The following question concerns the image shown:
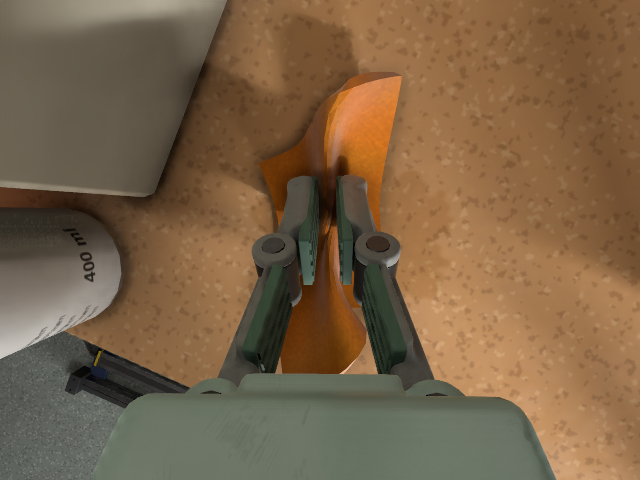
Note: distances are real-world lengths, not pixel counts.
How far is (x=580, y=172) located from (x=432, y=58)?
9.0 cm

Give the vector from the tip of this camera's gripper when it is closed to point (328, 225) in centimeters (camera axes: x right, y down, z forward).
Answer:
(0.1, 0.3, 0.9)

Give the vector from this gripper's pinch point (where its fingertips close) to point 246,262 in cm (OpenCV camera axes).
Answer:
(-4.2, 2.2, 2.6)

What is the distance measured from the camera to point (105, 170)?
0.392ft

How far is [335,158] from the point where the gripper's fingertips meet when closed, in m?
0.027

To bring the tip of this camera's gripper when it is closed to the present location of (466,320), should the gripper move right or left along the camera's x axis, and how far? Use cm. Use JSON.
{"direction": "right", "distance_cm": 7.2}

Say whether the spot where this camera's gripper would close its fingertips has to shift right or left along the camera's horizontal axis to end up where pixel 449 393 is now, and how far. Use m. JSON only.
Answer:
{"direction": "right", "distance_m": 0.024}

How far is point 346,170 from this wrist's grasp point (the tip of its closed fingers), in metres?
0.027

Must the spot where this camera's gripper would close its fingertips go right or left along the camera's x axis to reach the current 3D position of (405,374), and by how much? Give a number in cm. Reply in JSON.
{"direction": "right", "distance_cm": 1.8}

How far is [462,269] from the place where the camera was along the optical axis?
0.516 ft

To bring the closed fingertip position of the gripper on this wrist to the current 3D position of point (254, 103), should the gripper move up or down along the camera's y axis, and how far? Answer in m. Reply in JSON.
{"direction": "up", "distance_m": 0.058}

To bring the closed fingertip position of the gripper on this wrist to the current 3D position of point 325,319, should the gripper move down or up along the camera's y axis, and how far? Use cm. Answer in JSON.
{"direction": "down", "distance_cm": 4.6}

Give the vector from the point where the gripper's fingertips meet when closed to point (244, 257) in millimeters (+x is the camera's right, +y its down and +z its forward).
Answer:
(-43, 19, 26)

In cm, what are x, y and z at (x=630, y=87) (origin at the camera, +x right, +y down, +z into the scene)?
(14.5, -7.1, 14.5)

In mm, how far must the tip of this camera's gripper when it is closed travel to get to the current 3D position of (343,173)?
26

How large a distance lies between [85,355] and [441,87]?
1413 mm

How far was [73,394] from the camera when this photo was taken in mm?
1068

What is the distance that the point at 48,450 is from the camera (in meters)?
1.163

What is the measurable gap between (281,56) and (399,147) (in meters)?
0.073

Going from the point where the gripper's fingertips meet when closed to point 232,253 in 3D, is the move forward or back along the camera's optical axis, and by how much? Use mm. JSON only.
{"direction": "forward", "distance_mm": 26}
